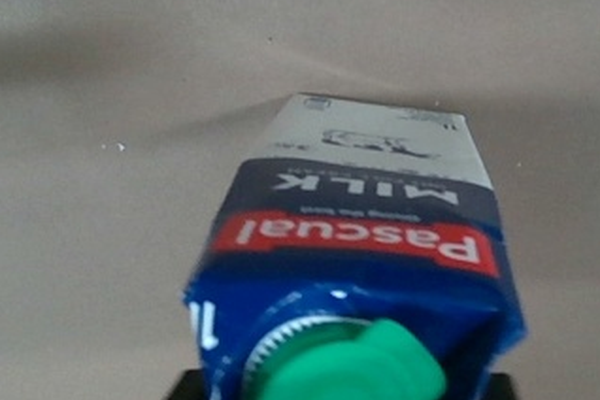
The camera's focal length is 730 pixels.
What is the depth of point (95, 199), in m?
0.324
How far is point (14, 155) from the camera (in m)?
0.318
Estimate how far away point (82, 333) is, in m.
0.340
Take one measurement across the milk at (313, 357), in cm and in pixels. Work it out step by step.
True size ≈ 5.3 cm
Edges: (198, 345), (489, 376)
Size in pixels = sqrt((489 - 198)^2 + (376 - 345)^2) = 293 px
